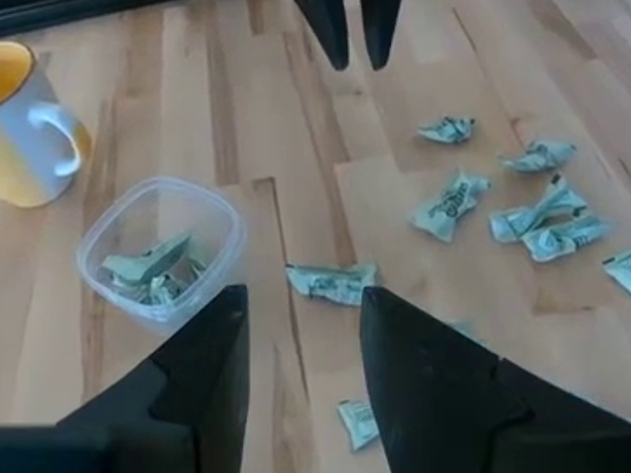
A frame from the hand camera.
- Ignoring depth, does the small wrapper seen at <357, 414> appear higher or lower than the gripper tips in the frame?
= Lower.
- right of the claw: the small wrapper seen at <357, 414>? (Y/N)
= Y.
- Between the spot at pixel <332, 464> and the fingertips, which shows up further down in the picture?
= The spot at pixel <332, 464>.
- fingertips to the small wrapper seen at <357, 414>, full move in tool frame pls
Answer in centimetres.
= right 4.2, down 14.1, forward 13.9
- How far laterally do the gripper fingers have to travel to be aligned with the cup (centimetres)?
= left 17.0
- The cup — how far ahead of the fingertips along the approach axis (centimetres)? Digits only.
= 26.9
